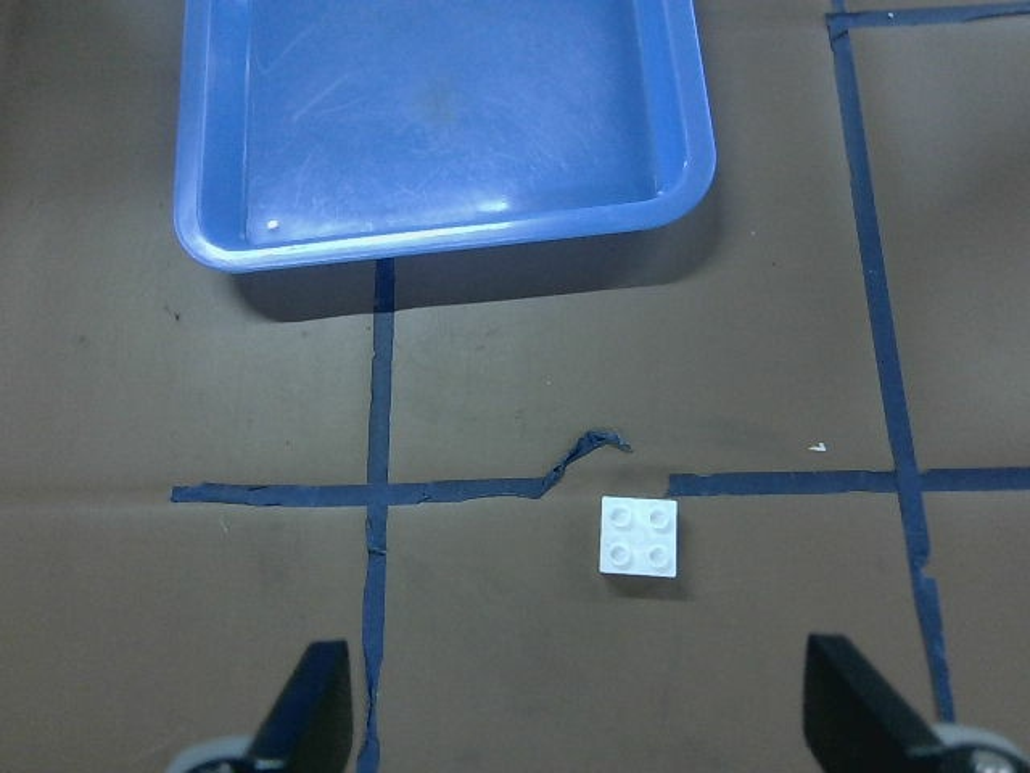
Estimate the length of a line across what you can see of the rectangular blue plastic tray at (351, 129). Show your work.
Actual size ≈ 26.5 cm
Opposite edges: (179, 136), (712, 136)
Size in the image = 712 - 179 = 533 px
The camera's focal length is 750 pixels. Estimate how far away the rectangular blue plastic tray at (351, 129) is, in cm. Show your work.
Distance from the camera = focal length × actual size / size in the image = 750 × 26.5 / 533 = 37.3 cm
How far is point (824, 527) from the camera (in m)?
0.325
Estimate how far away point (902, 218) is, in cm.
35.9
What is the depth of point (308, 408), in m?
0.364
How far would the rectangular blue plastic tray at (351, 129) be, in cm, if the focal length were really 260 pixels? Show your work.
Distance from the camera = focal length × actual size / size in the image = 260 × 26.5 / 533 = 12.9 cm
